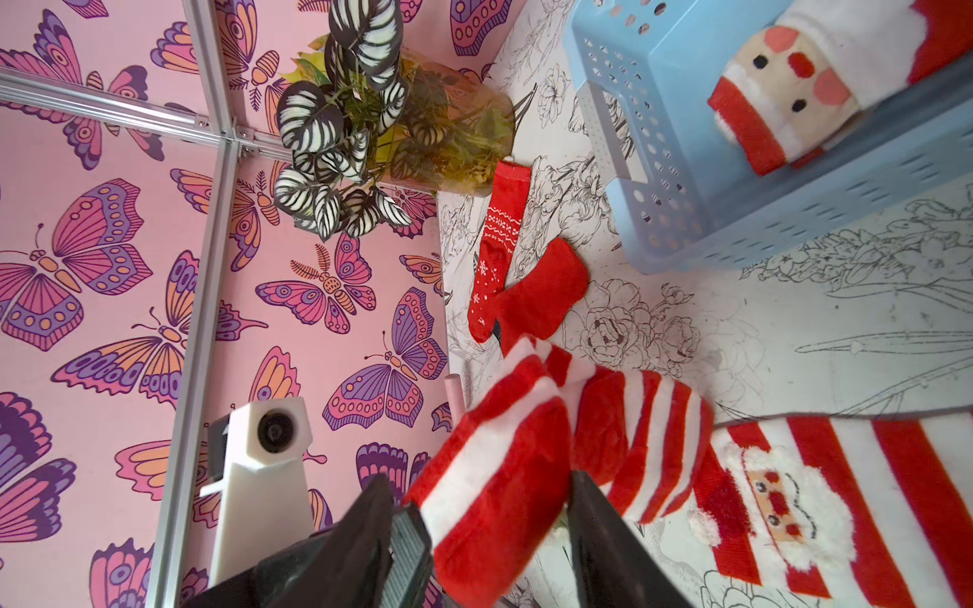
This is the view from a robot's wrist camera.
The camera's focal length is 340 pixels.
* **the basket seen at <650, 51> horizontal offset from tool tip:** right by 13.9 centimeters
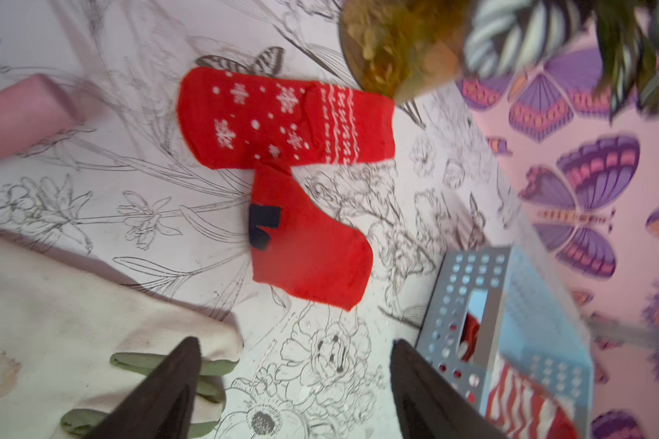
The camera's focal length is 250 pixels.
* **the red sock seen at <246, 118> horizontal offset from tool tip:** left by 4.3 centimeters
